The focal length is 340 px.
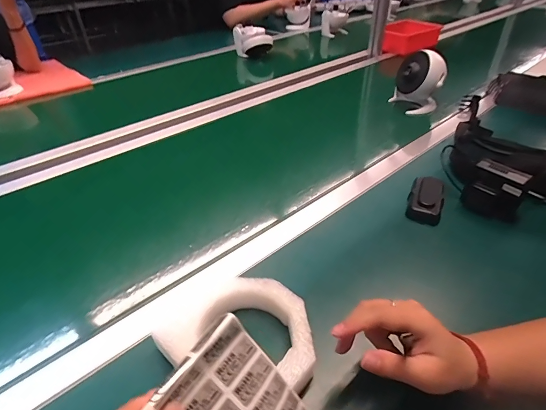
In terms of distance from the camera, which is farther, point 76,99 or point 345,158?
point 345,158

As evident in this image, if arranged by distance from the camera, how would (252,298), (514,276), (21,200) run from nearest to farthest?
(252,298) → (514,276) → (21,200)

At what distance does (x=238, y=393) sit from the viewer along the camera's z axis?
22.6 centimetres

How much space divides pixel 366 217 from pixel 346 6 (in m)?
1.975

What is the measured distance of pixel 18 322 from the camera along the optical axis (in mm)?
738

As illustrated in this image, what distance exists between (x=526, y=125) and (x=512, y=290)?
55.5 cm

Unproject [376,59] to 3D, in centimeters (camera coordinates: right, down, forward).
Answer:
(39.2, -54.8, 127.7)

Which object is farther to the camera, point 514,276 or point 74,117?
point 74,117

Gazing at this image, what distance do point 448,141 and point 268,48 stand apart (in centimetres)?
78.6

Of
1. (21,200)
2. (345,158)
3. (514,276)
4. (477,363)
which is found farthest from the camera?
(345,158)

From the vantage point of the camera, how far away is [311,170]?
169.9 cm

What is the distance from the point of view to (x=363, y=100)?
1.273 meters

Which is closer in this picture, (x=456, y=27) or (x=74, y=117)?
(x=74, y=117)

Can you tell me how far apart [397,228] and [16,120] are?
1.131 meters

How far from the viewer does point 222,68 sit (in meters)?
1.287

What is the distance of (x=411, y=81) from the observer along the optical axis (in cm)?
86.1

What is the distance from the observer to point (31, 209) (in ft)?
2.335

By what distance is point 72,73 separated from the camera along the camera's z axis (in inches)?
46.01

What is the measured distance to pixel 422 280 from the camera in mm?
520

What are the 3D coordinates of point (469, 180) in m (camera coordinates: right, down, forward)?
(0.310, -0.039, 0.534)

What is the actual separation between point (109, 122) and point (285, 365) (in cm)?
136.5

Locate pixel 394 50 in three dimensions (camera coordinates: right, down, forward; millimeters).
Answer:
(460, -583, 1279)

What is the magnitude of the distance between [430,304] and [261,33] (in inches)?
42.97
